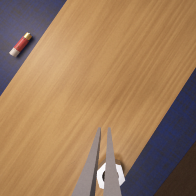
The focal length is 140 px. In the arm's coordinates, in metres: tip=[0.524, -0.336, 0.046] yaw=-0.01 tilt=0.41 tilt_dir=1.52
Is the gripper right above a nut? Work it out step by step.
Nut: at (102, 169)
Spot straight below the gripper: (106, 123)
Gap right in the picture ≈ -0.005 m
Gap up in the picture ≈ -0.063 m
Picture right, in the arm's axes = (cos(yaw), sin(yaw)) = (cos(-0.01), sin(-0.01)) = (1.000, -0.010)
Picture up, in the arm's axes = (-sin(yaw), cos(yaw)) = (0.010, 1.000)
Move = gap right · picture right + gap up · picture up = -0.005 · (1.000, -0.010) + (-0.063) · (0.010, 1.000) = (-0.006, -0.063) m
New position = tip + move = (0.524, -0.336) + (-0.006, -0.063) = (0.518, -0.399) m
Distance to move = √((-0.006)² + (-0.063)²) = 0.063 m
Lined up (within 0.02 m)? 0.063 ≥ 0.02, so no
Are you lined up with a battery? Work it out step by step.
Battery: at (20, 44)
Spot straight below the gripper: (106, 123)
Gap right in the picture ≈ -0.135 m
Gap up in the picture ≈ 0.127 m
Picture right, in the arm's axes = (cos(yaw), sin(yaw)) = (cos(-0.01), sin(-0.01)) = (1.000, -0.010)
Picture up, in the arm's axes = (-sin(yaw), cos(yaw)) = (0.010, 1.000)
Move = gap right · picture right + gap up · picture up = -0.135 · (1.000, -0.010) + 0.127 · (0.010, 1.000) = (-0.134, 0.128) m
New position = tip + move = (0.524, -0.336) + (-0.134, 0.128) = (0.390, -0.208) m
Distance to move = √((-0.134)² + 0.128²) = 0.185 m
Lined up (within 0.02 m)? 0.185 ≥ 0.02, so no
